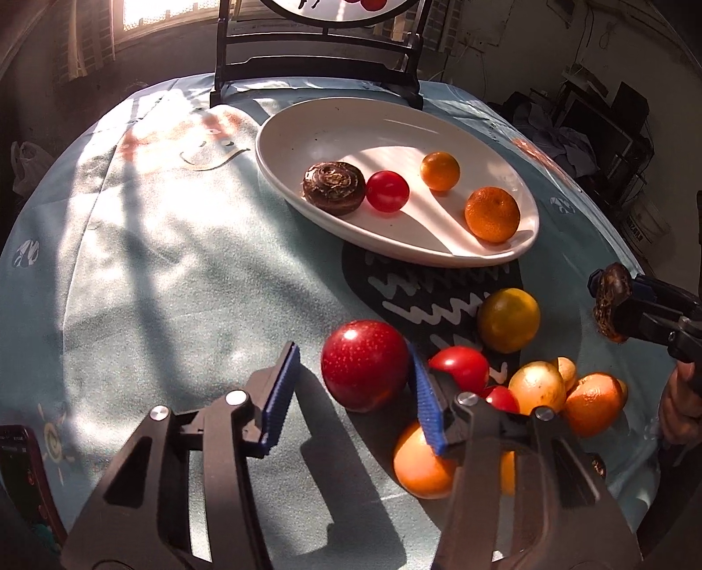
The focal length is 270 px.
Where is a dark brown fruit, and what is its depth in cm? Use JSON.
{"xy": [334, 188], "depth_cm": 16.6}
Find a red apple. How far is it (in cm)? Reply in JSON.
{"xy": [363, 365], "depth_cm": 9.7}
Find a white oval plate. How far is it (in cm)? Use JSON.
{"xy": [333, 122], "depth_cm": 26.3}
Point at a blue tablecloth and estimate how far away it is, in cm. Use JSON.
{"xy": [145, 245], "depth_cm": 14.2}
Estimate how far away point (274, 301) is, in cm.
14.1
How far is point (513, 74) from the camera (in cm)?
91.5
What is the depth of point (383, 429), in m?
0.112
